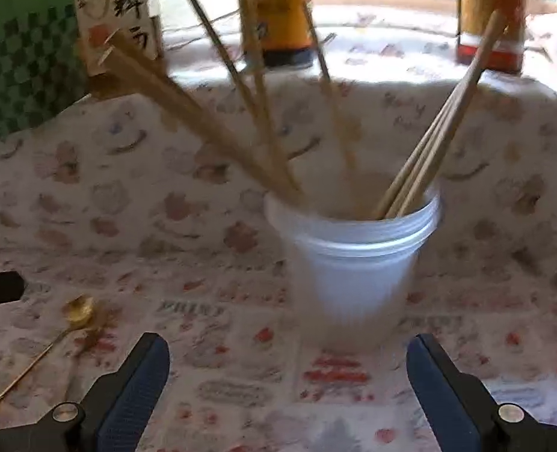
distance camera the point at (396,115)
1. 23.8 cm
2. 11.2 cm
1
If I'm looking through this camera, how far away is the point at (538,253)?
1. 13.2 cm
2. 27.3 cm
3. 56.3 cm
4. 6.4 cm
2
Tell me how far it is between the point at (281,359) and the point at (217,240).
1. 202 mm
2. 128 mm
2
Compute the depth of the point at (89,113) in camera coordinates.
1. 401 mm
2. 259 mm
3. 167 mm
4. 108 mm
2
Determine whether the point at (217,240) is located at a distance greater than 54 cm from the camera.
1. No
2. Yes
1
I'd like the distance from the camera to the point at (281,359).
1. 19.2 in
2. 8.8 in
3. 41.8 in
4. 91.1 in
2
